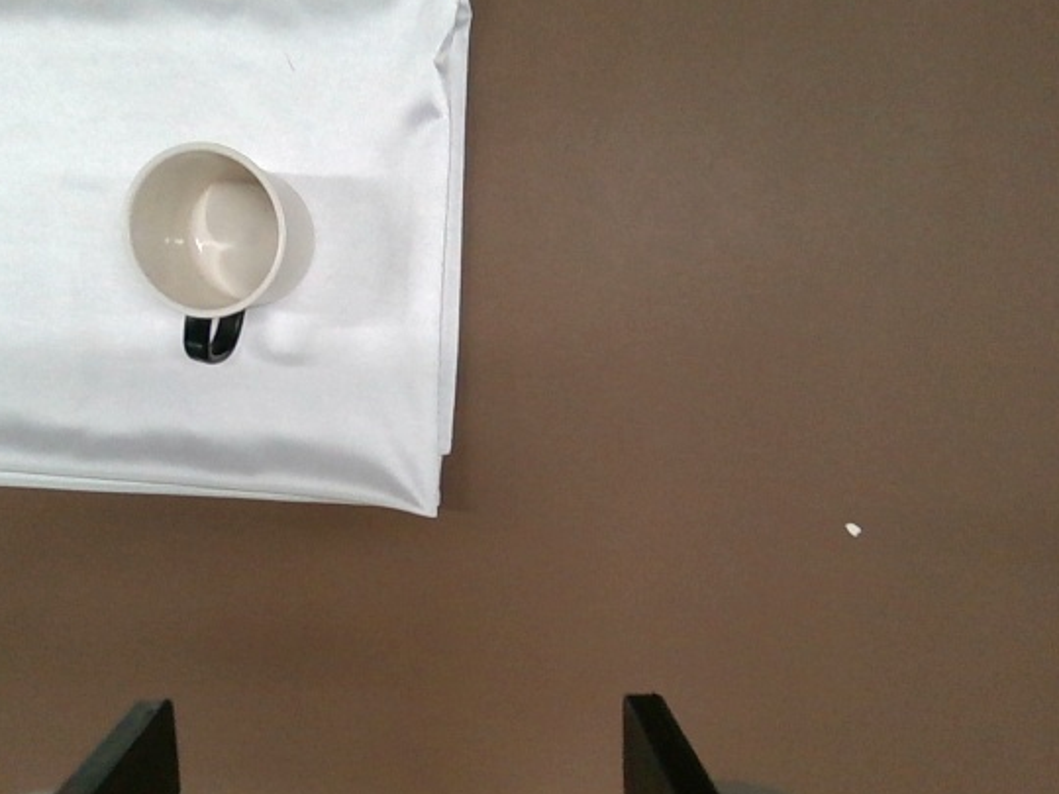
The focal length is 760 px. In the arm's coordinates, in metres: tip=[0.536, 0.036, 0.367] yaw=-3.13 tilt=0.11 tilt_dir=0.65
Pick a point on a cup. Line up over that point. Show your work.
Cup: pixel (218, 228)
Going straight down, the gripper lands at: (478, 422)
Offset right in the picture: about -0.171 m
Offset up in the picture: about 0.132 m
Picture right, in the arm's axes = (cos(yaw), sin(yaw)) = (cos(-3.13), sin(-3.13)) = (-1.000, -0.012)
Picture up, in the arm's axes = (-sin(yaw), cos(yaw)) = (0.012, -1.000)
Move = offset right * picture right + offset up * picture up = -0.171 * (-1.000, -0.012) + 0.132 * (0.012, -1.000) = (0.173, -0.130) m
Goal = tip + move = (0.536, 0.036) + (0.173, -0.130) = (0.709, -0.094) m
Length of the move = sqrt(0.173^2 + (-0.130)^2) = 0.216 m
Lined up before the move (within 0.02 m)? 0.216 >= 0.02, so no
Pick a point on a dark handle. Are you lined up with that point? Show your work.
Dark handle: pixel (208, 336)
Going straight down, the gripper lands at: (478, 422)
Offset right in the picture: about -0.171 m
Offset up in the picture: about 0.063 m
Picture right, in the arm's axes = (cos(yaw), sin(yaw)) = (cos(-3.13), sin(-3.13)) = (-1.000, -0.012)
Picture up, in the arm's axes = (-sin(yaw), cos(yaw)) = (0.012, -1.000)
Move = offset right * picture right + offset up * picture up = -0.171 * (-1.000, -0.012) + 0.063 * (0.012, -1.000) = (0.172, -0.061) m
Goal = tip + move = (0.536, 0.036) + (0.172, -0.061) = (0.708, -0.025) m
Length of the move = sqrt(0.172^2 + (-0.061)^2) = 0.182 m
Lined up (within 0.02 m)? 0.182 >= 0.02, so no
